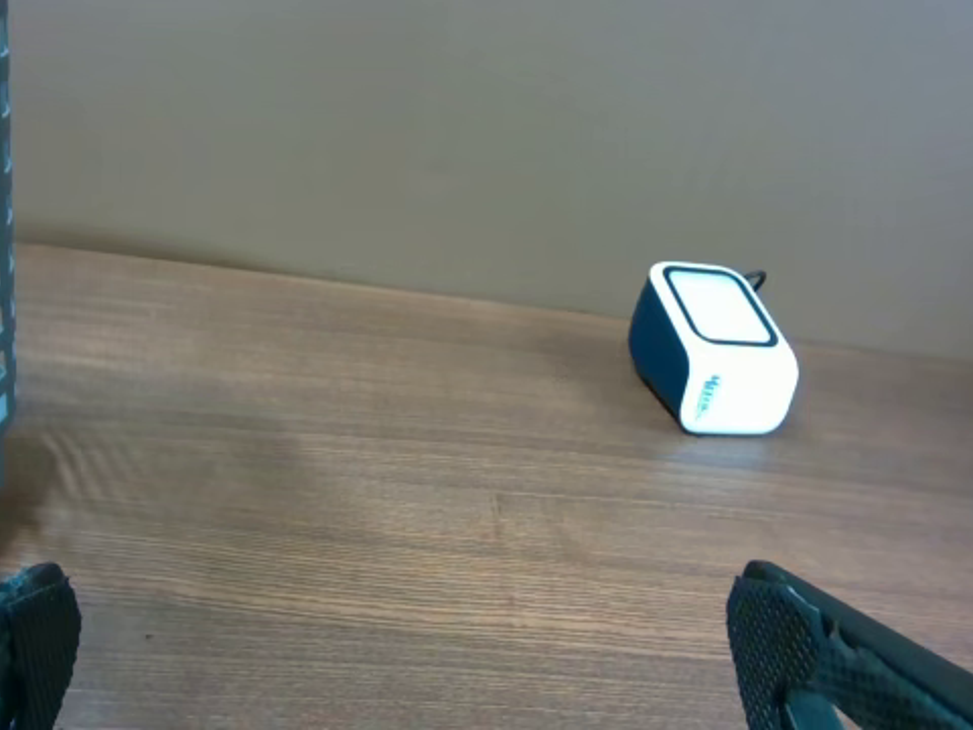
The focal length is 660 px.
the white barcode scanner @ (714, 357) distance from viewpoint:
45.6 centimeters
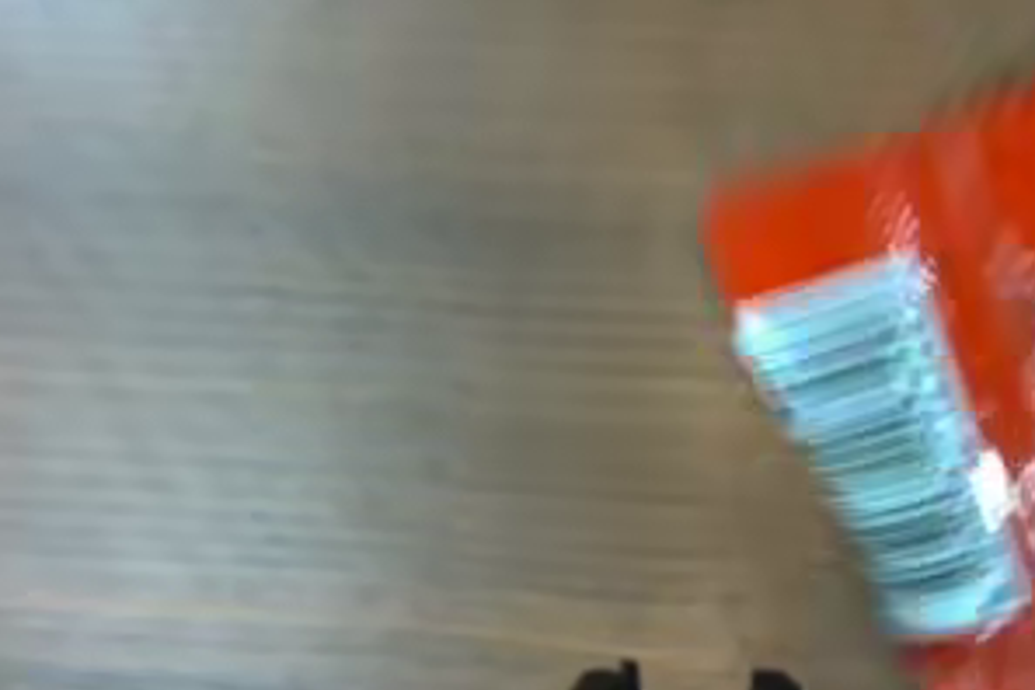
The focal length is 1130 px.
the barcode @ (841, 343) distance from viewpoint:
9.6 centimeters
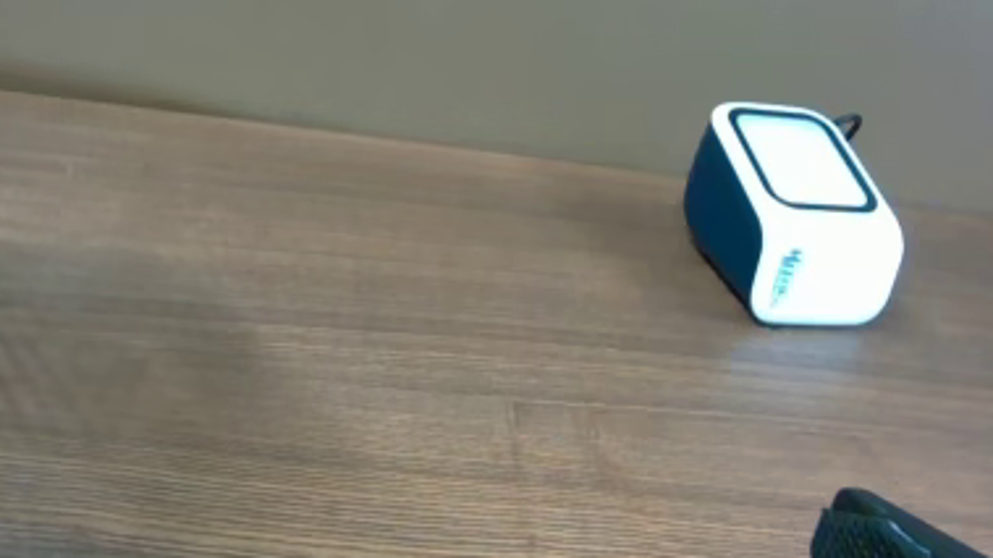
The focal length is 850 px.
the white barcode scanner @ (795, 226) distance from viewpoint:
45.6 centimeters
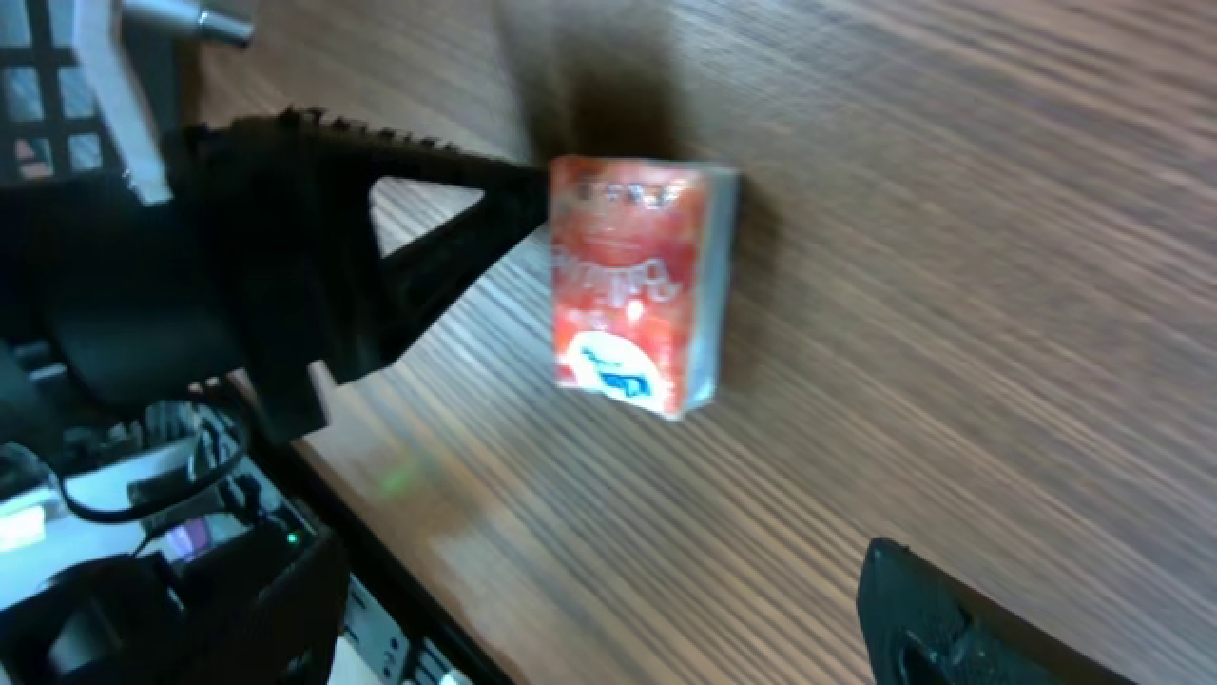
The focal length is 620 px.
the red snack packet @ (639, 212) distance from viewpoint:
16.8 centimeters
